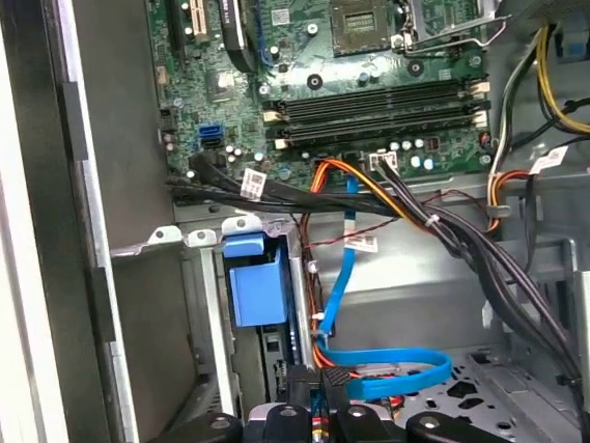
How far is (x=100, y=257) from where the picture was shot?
170 millimetres

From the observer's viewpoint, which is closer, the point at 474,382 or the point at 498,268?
the point at 498,268

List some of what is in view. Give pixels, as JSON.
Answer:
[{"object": "blue cable", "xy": [376, 357]}]

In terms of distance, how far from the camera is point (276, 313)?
0.587ft

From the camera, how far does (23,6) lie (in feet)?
0.52

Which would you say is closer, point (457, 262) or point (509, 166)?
point (509, 166)

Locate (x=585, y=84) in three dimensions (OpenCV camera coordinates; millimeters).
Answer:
(220, -104, 313)

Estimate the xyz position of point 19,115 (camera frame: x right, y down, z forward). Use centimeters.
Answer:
(-11.0, -4.2, 16.2)

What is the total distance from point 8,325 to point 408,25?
411mm

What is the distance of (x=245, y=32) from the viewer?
0.809 feet

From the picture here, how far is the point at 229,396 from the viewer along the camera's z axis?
184mm

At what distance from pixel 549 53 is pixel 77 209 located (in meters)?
0.34

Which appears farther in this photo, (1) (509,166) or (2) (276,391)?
(1) (509,166)

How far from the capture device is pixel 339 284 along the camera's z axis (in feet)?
0.88

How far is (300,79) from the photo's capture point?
31.2 centimetres

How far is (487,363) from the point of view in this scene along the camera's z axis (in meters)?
0.32

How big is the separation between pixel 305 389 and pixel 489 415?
17.3 centimetres

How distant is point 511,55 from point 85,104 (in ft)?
0.98
